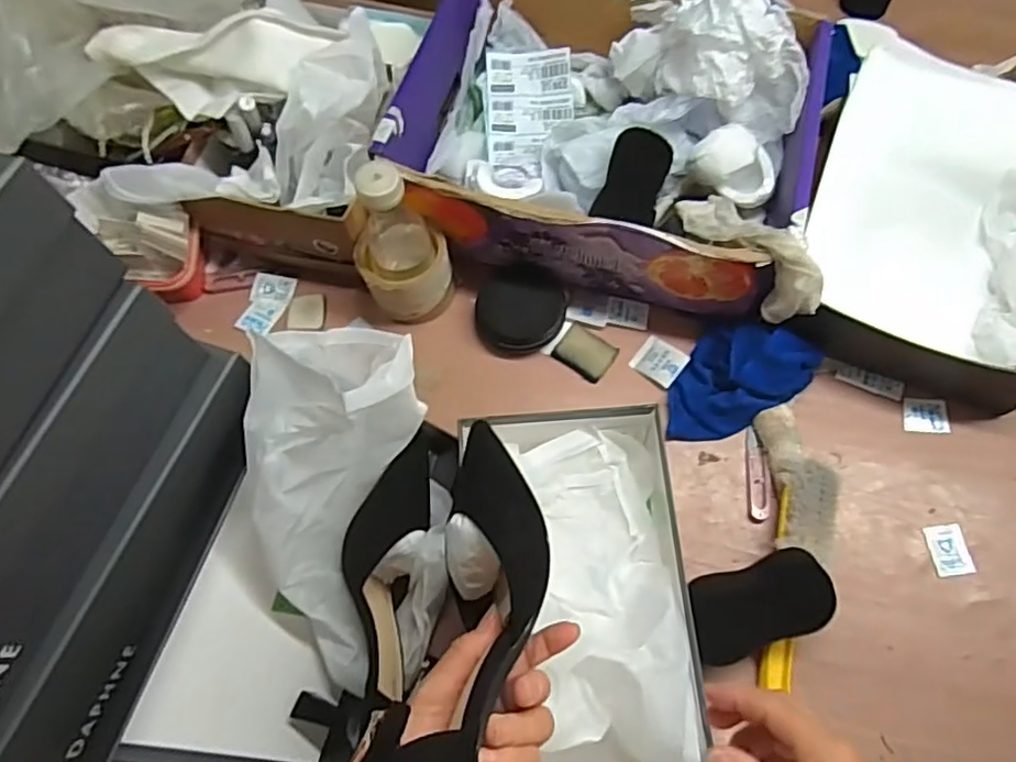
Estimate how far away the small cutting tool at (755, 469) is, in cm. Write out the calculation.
Edge pixels: (752, 428), (758, 524)
Physical size across the line of sight ≈ 9.4 cm
Apparent size = √((758 - 752)² + (524 - 428)²) = 96 px
Focal length ≈ 670 px
Depth = focal length · physical size / apparent size = 670 · 9.4 / 96 = 65.6 cm
